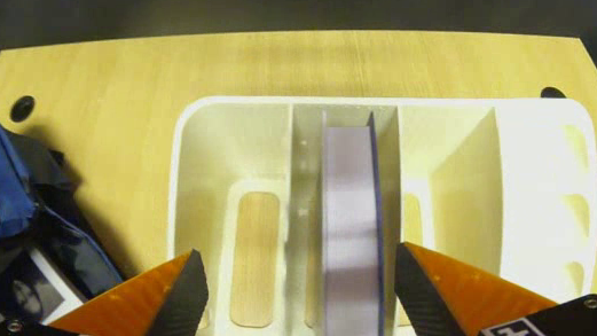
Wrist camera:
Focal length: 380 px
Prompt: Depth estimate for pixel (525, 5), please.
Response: 0.404 meters

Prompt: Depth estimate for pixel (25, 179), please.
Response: 0.330 meters

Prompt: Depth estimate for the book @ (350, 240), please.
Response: 0.197 meters

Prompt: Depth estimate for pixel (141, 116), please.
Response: 0.467 meters

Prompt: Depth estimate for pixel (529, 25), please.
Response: 0.464 meters

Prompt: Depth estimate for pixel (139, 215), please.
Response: 0.421 meters

